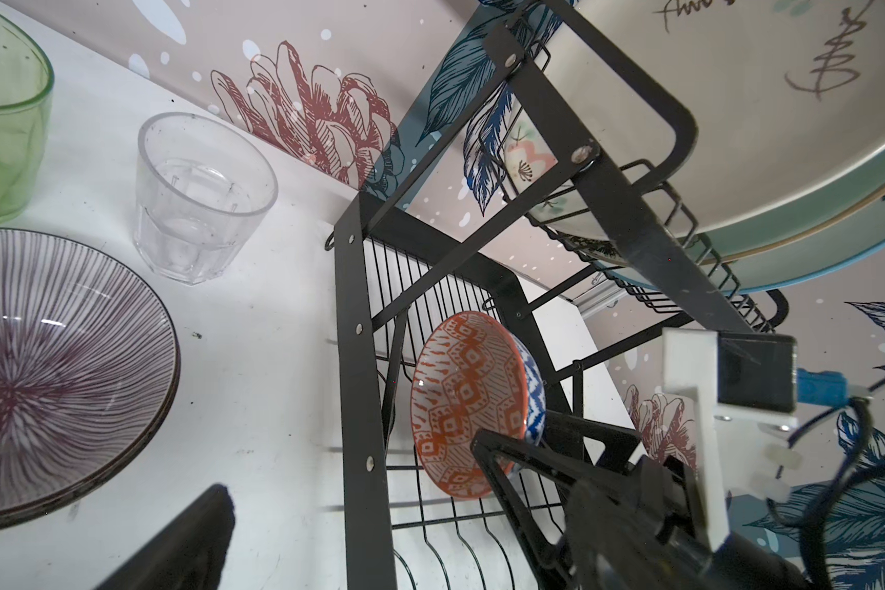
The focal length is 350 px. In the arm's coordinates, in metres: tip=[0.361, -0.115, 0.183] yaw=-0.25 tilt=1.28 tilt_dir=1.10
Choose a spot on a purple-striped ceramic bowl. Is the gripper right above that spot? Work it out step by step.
Purple-striped ceramic bowl: at (45, 357)
Spot straight below the gripper: (210, 576)
Offset right in the image ≈ -0.116 m
Offset up in the image ≈ 0.075 m
Image right, in the arm's axes = (cos(yaw), sin(yaw)) = (cos(-0.25), sin(-0.25)) = (0.969, -0.247)
Image up, in the arm's axes = (-sin(yaw), cos(yaw)) = (0.247, 0.969)
Move = offset right · image right + offset up · image up = -0.116 · (0.969, -0.247) + 0.075 · (0.247, 0.969) = (-0.094, 0.101) m
Target = tip + move = (0.361, -0.115) + (-0.094, 0.101) = (0.267, -0.014) m
Length of the move = √((-0.094)² + 0.101²) = 0.138 m
Lined up (within 0.02 m)? 0.138 ≥ 0.02, so no
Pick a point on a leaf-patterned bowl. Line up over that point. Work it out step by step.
Leaf-patterned bowl: at (476, 377)
Spot straight below the gripper: (210, 576)
Offset right in the image ≈ 0.131 m
Offset up in the image ≈ 0.116 m
Image right, in the arm's axes = (cos(yaw), sin(yaw)) = (cos(-0.25), sin(-0.25)) = (0.969, -0.247)
Image up, in the arm's axes = (-sin(yaw), cos(yaw)) = (0.247, 0.969)
Move = offset right · image right + offset up · image up = 0.131 · (0.969, -0.247) + 0.116 · (0.247, 0.969) = (0.156, 0.080) m
Target = tip + move = (0.361, -0.115) + (0.156, 0.080) = (0.517, -0.035) m
Length of the move = √(0.156² + 0.080²) = 0.175 m
Lined up before the move (within 0.02 m)? 0.175 ≥ 0.02, so no
